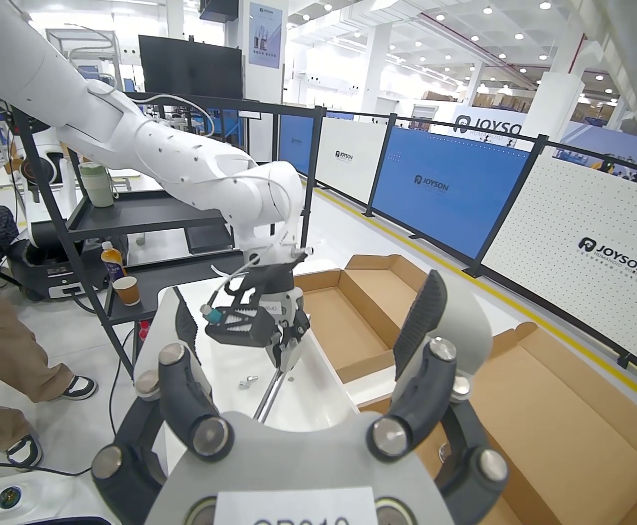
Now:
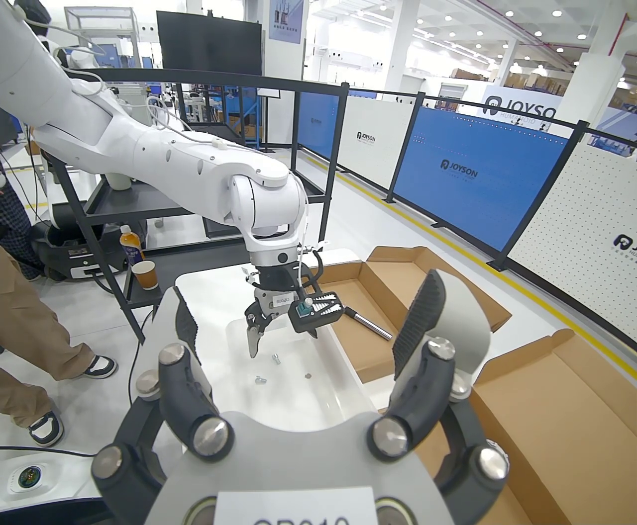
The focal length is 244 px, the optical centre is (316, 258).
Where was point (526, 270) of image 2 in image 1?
[499, 276]
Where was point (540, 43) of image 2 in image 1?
[504, 64]
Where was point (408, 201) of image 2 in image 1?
[386, 214]
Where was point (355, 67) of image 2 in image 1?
[332, 90]
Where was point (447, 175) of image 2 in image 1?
[421, 189]
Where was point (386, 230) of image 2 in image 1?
[366, 242]
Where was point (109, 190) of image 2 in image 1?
[91, 207]
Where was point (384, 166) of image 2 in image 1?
[362, 182]
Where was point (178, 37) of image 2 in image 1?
[160, 60]
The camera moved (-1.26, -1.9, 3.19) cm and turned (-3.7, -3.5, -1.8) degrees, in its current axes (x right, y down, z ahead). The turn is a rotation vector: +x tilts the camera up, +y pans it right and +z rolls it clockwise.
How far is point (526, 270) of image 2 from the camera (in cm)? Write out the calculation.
Match in image 1: (499, 276)
Lens distortion: too large to triangulate
Depth by eye ≈ 163.3 cm
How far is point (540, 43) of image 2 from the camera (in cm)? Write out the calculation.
Match in image 1: (504, 64)
Lens distortion: too large to triangulate
Depth by eye ≈ 315.9 cm
